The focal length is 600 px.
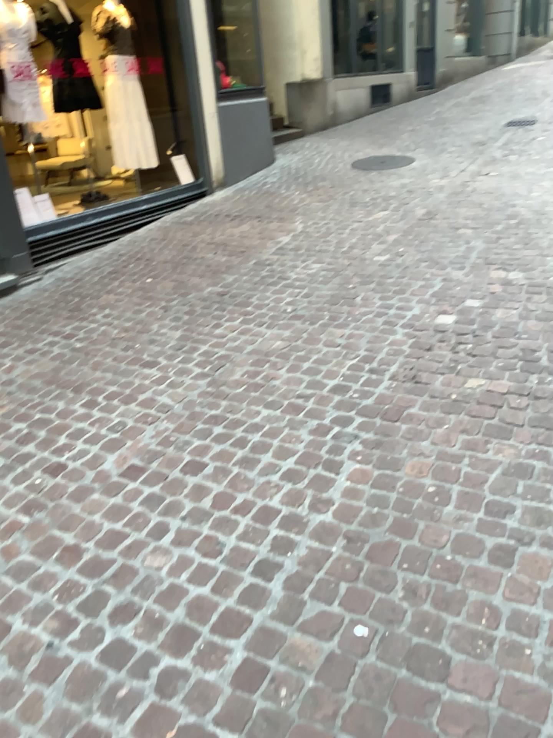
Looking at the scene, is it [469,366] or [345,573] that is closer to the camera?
[345,573]

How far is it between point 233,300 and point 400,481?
6.87 ft

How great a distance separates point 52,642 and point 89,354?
1958 millimetres

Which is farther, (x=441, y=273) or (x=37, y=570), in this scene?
(x=441, y=273)

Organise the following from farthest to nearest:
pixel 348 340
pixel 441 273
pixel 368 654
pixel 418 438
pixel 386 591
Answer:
pixel 441 273, pixel 348 340, pixel 418 438, pixel 386 591, pixel 368 654

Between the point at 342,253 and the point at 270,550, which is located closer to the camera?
the point at 270,550

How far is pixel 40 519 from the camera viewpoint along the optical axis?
2219mm

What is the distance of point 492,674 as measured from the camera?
1.47 meters

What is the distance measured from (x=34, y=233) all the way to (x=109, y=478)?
306 centimetres

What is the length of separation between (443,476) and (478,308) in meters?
1.47

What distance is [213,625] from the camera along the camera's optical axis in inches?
66.9

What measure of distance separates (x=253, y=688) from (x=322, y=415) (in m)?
1.27

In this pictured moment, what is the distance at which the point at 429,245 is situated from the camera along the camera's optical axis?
4352 mm

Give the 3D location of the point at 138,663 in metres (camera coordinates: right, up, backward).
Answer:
(-0.37, -0.81, -1.62)

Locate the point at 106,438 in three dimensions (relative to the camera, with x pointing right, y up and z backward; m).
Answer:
(-0.74, -0.34, -2.64)

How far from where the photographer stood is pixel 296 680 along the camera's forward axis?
59.7 inches

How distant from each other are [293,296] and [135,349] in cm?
106

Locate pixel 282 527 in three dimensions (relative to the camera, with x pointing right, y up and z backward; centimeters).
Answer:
(2, -56, -202)

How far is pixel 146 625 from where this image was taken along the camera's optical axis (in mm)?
1729

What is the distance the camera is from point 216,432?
2588mm

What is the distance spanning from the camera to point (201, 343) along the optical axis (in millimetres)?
3408

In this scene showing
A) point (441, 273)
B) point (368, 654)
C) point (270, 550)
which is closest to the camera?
point (368, 654)

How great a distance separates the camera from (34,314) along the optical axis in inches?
162
